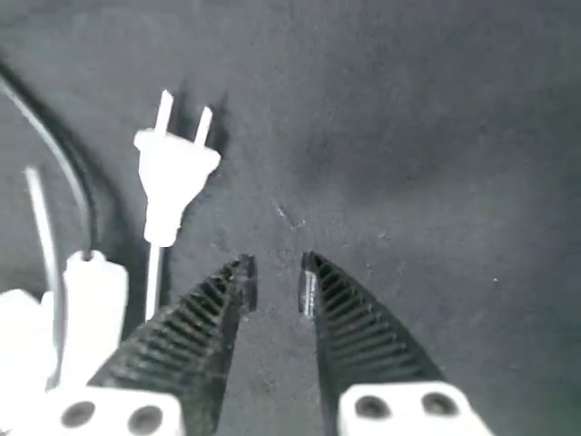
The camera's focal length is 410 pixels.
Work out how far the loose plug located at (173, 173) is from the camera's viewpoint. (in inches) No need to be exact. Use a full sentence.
From where the picture was taken, the loose plug located at (173, 173) is about 5 in away.
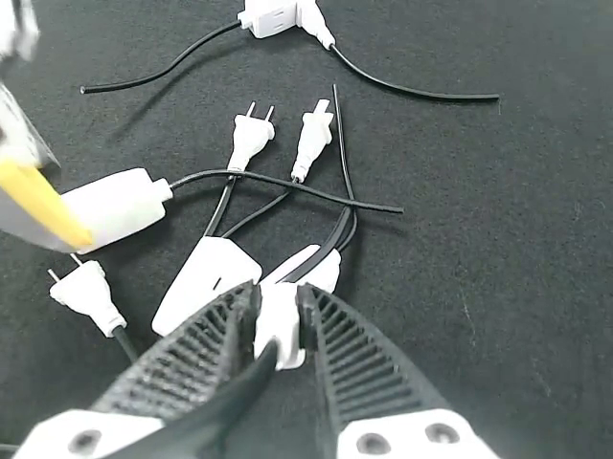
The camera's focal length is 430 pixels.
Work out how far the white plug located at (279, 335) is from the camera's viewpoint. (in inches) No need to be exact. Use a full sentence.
From where the picture was taken, the white plug located at (279, 335) is about 5 in away.
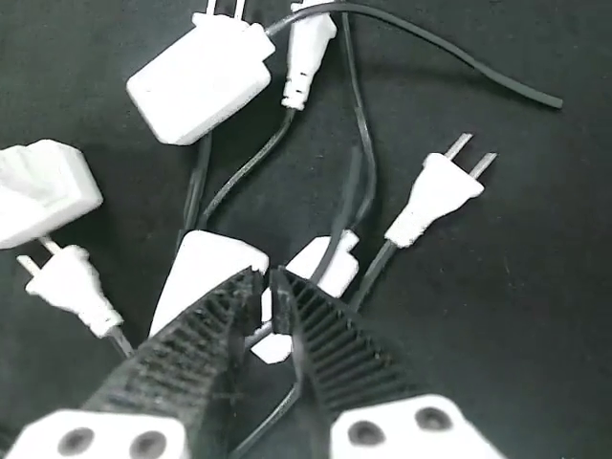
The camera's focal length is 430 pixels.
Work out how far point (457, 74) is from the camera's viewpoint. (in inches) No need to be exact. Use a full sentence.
From where the picture was taken, point (457, 74) is about 7 in away.
